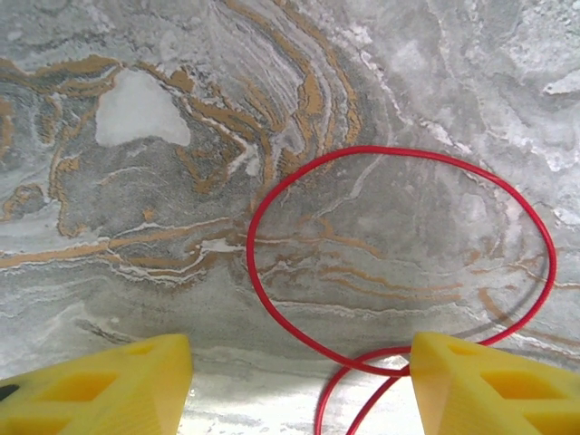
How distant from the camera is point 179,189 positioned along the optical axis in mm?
87

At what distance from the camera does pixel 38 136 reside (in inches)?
3.17

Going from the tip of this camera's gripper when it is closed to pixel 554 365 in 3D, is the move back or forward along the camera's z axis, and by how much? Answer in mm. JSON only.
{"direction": "forward", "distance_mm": 20}

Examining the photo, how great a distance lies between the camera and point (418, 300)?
0.102 meters

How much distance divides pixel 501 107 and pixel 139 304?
0.363ft

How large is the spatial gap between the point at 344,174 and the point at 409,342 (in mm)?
53

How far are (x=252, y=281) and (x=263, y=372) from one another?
0.026 metres

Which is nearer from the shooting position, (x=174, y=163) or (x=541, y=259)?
(x=174, y=163)

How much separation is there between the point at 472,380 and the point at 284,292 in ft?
0.157

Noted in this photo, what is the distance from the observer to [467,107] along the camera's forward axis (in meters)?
0.096

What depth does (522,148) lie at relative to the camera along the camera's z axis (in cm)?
10.1

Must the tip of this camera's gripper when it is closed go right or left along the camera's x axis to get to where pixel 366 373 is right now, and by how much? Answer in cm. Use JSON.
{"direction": "right", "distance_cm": 2.0}

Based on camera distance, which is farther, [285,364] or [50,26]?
[285,364]

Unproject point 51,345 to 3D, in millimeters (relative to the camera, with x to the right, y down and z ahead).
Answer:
(-60, 32, 87)

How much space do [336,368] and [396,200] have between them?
50 millimetres

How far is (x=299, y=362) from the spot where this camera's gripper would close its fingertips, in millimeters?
8

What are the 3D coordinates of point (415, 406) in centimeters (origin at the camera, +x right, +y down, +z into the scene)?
(3.7, 5.7, 10.7)

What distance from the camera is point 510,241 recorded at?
0.342ft

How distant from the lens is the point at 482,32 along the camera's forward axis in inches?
3.70

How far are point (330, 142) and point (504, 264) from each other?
0.064 m

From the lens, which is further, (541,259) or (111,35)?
(541,259)

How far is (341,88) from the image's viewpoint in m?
0.090

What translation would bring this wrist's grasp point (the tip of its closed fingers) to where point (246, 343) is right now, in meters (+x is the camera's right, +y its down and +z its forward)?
(-0.014, -0.001, 0.003)

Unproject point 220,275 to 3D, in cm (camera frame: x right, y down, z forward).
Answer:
(-1.9, 1.5, 9.2)

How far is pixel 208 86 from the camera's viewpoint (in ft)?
0.279
